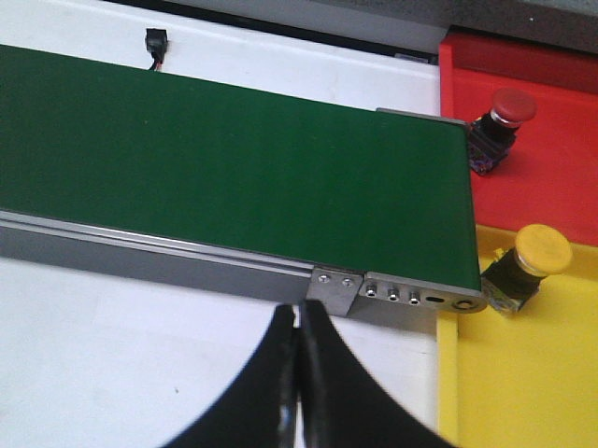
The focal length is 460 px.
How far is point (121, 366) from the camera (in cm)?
31.4
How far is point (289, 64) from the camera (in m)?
0.504
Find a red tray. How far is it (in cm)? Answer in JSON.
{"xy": [545, 184], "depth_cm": 44.1}
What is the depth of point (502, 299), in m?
0.349
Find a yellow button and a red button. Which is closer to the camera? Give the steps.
Yellow button: at (545, 252), depth: about 30.7 cm
Red button: at (514, 105), depth: about 38.4 cm
Compare the depths: 30.7 < 38.4
Answer: yellow button
